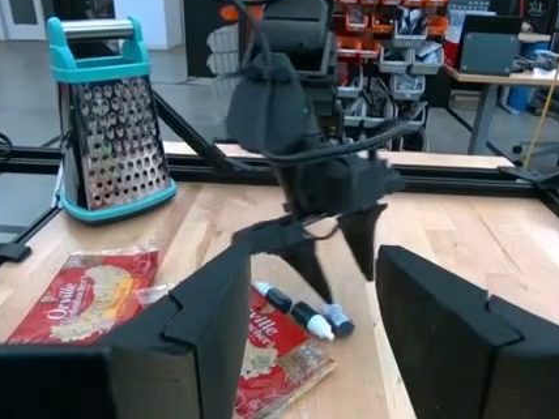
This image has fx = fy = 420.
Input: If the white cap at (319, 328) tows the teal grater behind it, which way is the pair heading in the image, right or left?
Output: Right
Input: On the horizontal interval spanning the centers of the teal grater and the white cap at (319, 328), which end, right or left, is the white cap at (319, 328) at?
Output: Right
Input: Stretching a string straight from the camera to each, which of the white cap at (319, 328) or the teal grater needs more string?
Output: The teal grater
